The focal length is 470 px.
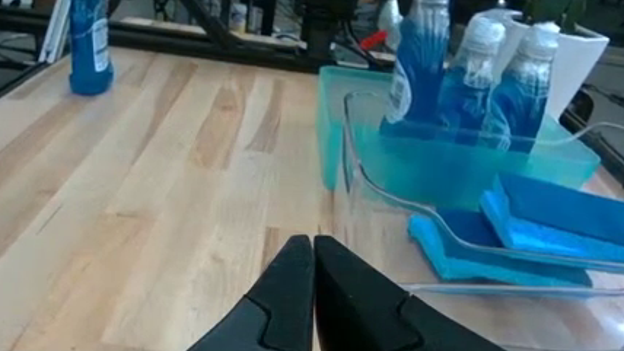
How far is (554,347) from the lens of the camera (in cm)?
32.9

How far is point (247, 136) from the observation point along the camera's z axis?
20.77 inches

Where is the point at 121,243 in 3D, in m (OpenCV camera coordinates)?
(-0.141, 0.051, 0.340)

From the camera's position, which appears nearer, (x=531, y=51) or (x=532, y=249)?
(x=532, y=249)

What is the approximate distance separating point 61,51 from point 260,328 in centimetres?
71.2

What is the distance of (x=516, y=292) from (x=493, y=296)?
0.065ft

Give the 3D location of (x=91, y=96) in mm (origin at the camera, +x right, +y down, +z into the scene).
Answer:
(-268, -95, 556)

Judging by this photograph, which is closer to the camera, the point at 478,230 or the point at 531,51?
the point at 478,230

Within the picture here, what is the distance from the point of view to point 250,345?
0.196ft

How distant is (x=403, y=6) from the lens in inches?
16.47

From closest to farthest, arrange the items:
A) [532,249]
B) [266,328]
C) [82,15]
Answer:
[266,328] → [532,249] → [82,15]

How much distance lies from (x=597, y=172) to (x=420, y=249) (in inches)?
13.33

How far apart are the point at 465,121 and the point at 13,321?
0.40 meters

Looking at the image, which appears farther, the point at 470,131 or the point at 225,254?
the point at 470,131

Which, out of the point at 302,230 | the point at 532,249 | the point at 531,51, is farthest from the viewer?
the point at 531,51

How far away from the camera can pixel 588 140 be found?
2.284ft

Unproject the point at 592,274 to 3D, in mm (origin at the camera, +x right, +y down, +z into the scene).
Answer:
(216, 77, 378)

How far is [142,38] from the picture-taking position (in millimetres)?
741

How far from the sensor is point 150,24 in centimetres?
79.4

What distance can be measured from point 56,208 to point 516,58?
1.404 ft

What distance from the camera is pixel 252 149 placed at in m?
0.50

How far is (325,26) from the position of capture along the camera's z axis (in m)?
0.74

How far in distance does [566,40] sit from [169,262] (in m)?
0.52
